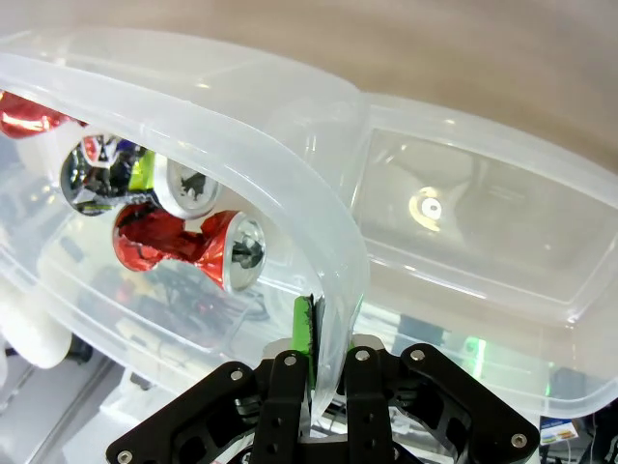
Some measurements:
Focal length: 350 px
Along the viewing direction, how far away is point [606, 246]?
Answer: 22 centimetres, roughly.
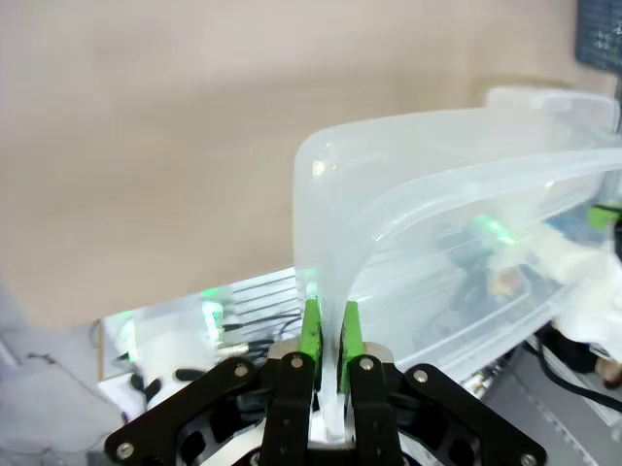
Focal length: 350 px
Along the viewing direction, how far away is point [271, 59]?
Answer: 31 centimetres, roughly.
